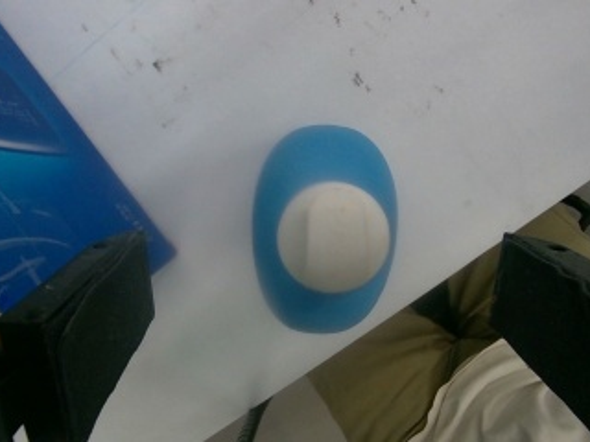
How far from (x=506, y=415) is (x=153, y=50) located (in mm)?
446

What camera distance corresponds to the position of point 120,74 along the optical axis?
285 mm

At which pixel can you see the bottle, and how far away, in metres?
[325,227], 0.109 metres

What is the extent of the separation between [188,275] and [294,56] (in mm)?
182

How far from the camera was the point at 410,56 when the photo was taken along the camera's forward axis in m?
0.289

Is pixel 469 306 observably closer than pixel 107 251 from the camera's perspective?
No

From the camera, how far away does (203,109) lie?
291 mm

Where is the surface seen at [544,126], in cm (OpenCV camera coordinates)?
(18.3, -7.0, 29.9)

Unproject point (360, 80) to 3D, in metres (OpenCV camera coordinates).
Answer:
(0.047, -0.102, 0.291)

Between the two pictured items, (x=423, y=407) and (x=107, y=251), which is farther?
(x=423, y=407)

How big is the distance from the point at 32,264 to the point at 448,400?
41.6 centimetres

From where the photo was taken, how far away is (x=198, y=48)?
28.4 cm

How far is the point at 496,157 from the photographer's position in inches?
11.89

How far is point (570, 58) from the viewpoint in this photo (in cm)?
29.2

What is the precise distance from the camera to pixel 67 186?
0.223m

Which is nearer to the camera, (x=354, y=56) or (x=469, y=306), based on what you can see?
(x=354, y=56)

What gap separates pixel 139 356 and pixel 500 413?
34.2cm

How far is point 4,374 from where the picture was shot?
59 millimetres
